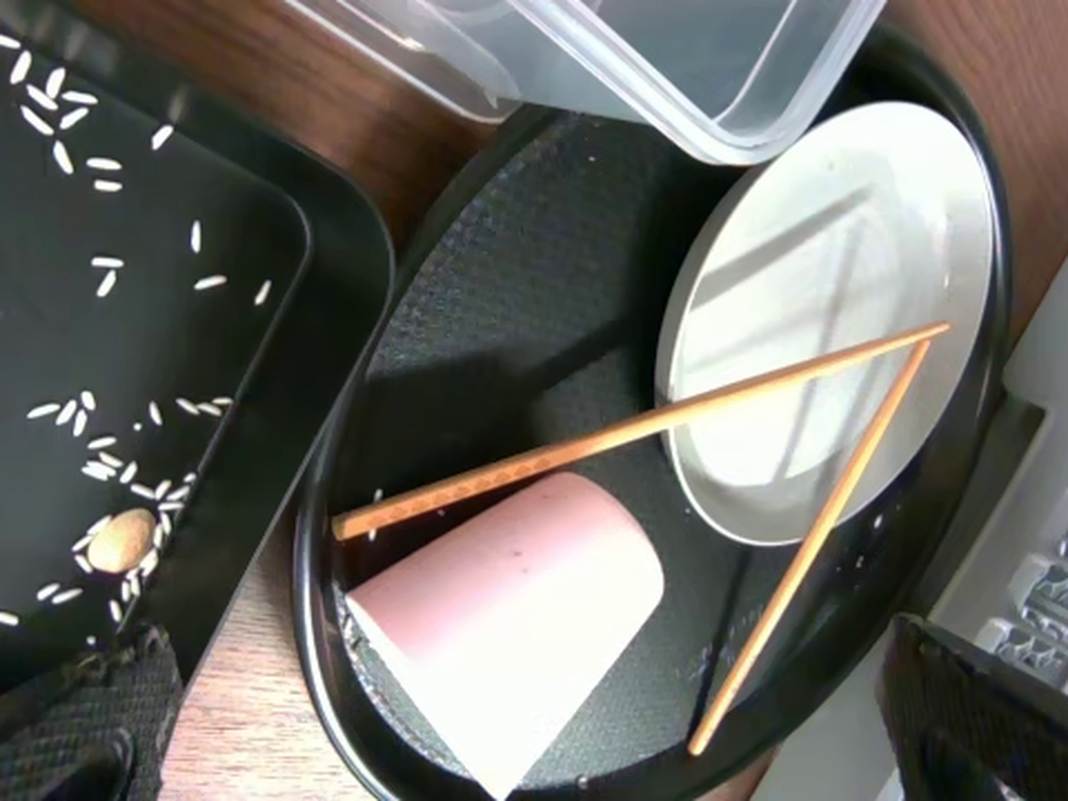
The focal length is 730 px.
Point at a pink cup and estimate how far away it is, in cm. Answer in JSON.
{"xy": [499, 619], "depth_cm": 20.3}
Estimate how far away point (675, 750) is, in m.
0.38
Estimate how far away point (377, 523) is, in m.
0.23
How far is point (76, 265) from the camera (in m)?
0.17
